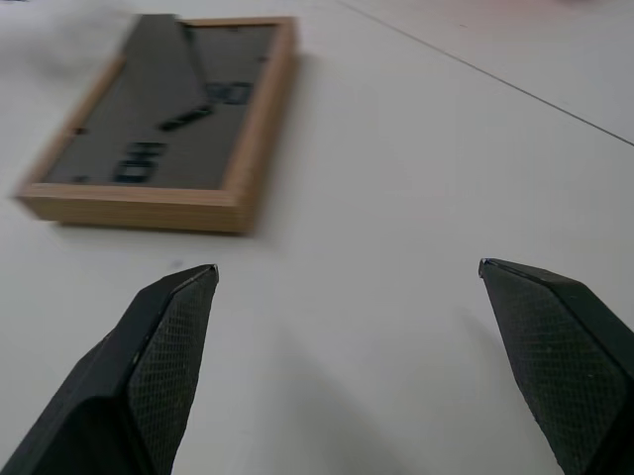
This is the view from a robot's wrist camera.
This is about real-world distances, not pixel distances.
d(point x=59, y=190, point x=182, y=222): 2.4 inches
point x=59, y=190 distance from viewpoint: 7.2 inches
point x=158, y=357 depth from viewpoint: 2.6 inches
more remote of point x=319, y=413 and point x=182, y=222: point x=182, y=222
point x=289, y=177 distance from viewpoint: 7.8 inches
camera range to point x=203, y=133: 7.7 inches
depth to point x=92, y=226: 7.7 inches
